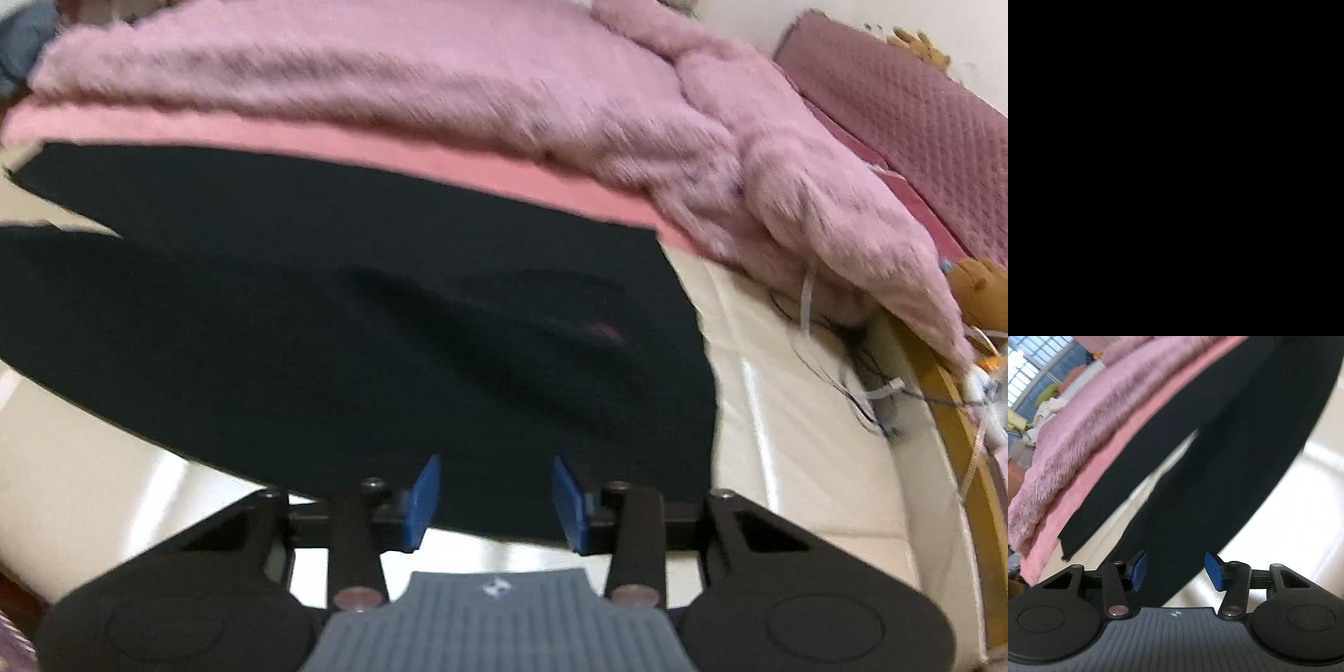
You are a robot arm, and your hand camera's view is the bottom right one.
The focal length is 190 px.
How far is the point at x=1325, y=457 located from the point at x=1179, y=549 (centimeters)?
21.5 centimeters
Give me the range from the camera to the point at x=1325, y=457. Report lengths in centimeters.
17.4 centimeters
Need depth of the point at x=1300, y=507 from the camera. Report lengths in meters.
0.173 meters
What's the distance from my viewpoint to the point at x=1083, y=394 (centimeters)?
114.9 centimeters
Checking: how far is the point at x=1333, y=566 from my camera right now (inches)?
5.1 inches
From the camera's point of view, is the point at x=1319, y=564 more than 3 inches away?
Yes
